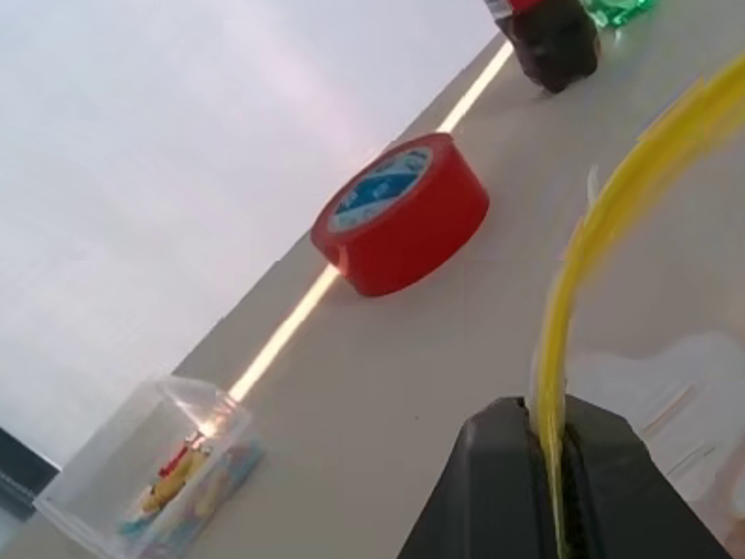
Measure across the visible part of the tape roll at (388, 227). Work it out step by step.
Physical span ≈ 10.1 cm
Edges: (338, 268), (466, 165)
Apparent span = √((466 − 338)² + (268 − 165)²) = 164 px
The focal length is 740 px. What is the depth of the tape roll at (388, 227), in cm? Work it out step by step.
Distance = focal length × physical span ÷ apparent span = 740 × 10.1 ÷ 164 = 45.6 cm
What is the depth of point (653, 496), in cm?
7.1
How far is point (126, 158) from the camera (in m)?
0.727
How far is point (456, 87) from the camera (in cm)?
68.1
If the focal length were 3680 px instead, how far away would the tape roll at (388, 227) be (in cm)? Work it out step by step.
Distance = focal length × physical span ÷ apparent span = 3680 × 10.1 ÷ 164 = 226.6 cm
